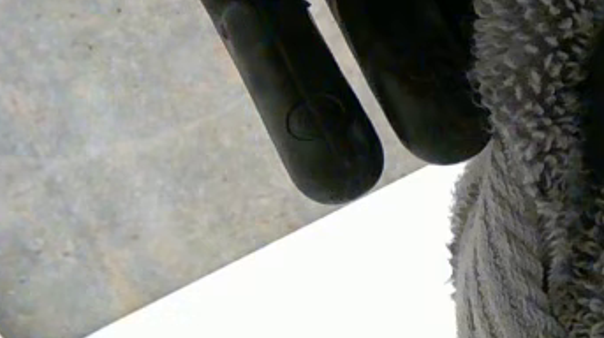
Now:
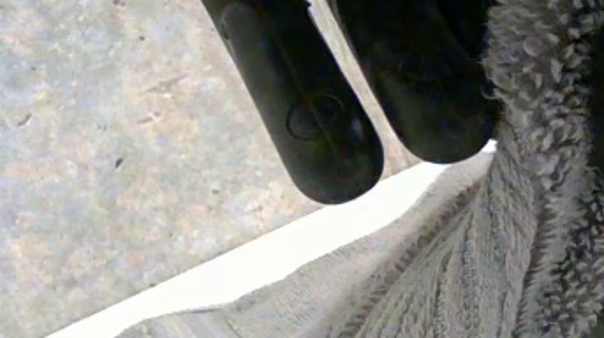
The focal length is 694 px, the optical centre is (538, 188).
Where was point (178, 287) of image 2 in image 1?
[427, 178]
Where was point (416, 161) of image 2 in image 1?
out of view
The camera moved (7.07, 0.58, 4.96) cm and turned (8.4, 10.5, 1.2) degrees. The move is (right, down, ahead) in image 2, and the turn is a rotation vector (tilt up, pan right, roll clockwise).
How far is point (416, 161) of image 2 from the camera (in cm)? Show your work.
In image 1: out of view, so can't triangulate
Depth by eye ~ 65.5 cm
